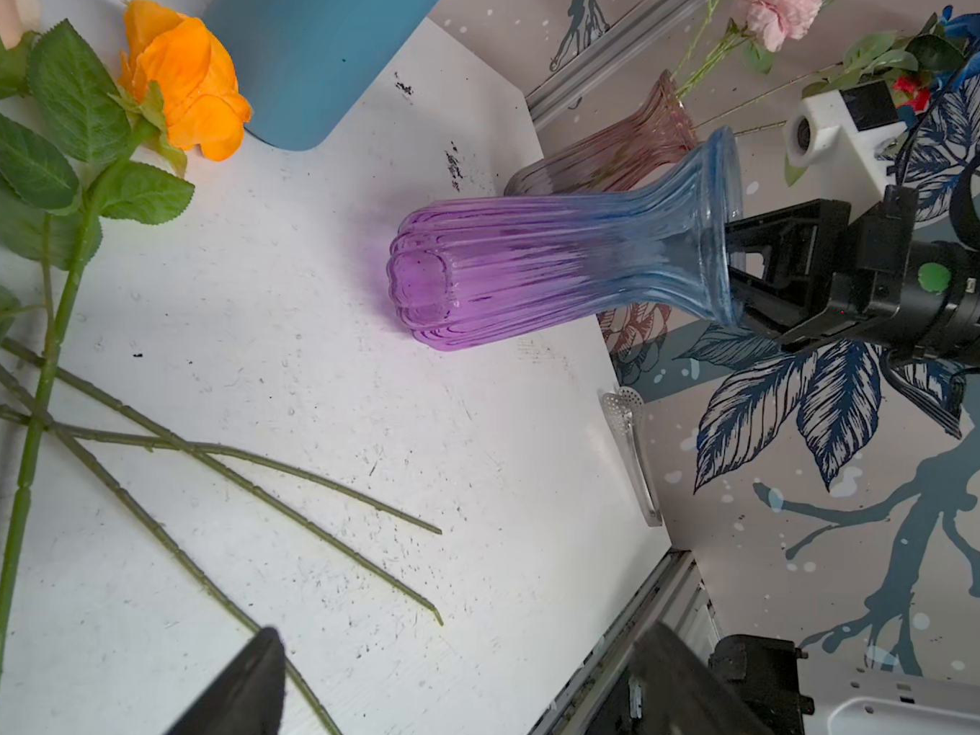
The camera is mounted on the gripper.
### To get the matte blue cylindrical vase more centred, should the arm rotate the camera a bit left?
yes

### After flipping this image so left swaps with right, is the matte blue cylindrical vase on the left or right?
right

